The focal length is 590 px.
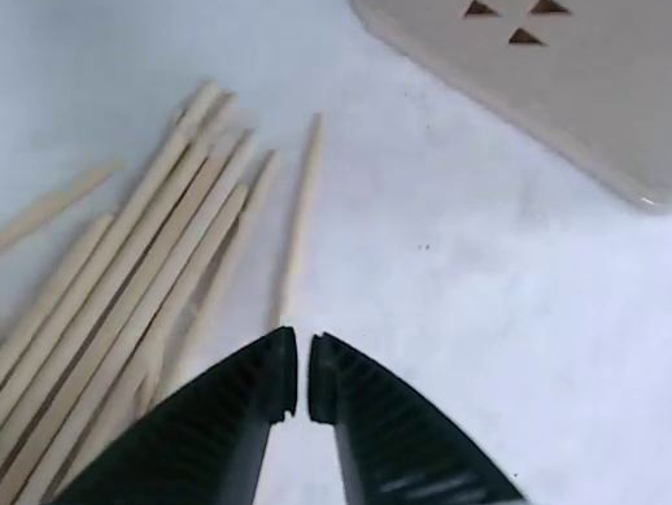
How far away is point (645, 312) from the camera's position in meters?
0.21

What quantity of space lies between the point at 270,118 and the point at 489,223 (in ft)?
0.28

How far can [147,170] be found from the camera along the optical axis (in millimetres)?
195

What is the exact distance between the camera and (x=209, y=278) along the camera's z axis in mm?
191

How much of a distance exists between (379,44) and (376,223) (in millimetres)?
68

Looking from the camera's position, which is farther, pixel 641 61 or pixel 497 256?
pixel 497 256

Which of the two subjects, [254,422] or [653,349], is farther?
[653,349]

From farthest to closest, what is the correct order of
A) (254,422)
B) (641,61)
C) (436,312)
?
(436,312) → (641,61) → (254,422)

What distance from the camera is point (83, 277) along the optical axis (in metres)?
0.18

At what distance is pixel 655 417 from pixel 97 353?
0.18 m

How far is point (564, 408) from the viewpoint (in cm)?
19.7

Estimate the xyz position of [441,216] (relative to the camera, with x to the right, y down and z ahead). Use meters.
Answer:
(0.037, -0.013, 0.206)

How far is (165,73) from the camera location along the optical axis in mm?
209

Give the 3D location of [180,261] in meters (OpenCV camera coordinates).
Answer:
(-0.050, 0.003, 0.189)

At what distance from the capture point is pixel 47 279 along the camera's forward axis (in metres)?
0.18

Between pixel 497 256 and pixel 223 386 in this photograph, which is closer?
pixel 223 386

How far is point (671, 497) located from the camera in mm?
195

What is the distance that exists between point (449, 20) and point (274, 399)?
0.14 meters

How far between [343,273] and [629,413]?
0.348 ft

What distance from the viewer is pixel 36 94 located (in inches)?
7.92

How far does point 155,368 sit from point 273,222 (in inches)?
2.37

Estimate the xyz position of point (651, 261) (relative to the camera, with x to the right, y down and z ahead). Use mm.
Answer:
(111, 3, 212)

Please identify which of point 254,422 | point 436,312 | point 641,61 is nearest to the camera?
point 254,422
